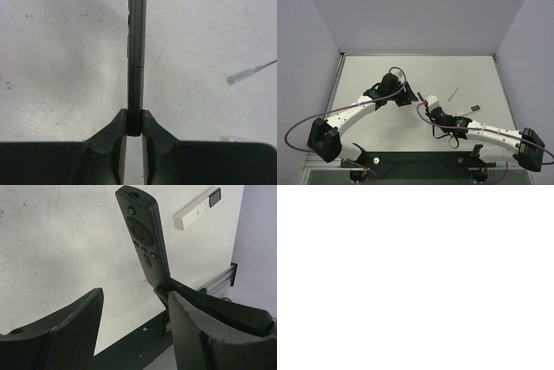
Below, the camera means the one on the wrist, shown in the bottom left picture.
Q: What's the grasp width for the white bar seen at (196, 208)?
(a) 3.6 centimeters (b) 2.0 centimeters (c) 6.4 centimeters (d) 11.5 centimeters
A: (a) 3.6 centimeters
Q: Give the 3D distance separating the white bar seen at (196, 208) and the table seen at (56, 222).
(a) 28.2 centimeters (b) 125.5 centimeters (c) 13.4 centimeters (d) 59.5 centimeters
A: (a) 28.2 centimeters
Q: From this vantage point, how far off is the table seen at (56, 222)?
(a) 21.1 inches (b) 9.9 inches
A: (b) 9.9 inches
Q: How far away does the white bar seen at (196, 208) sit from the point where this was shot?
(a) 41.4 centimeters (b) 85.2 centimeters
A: (a) 41.4 centimeters
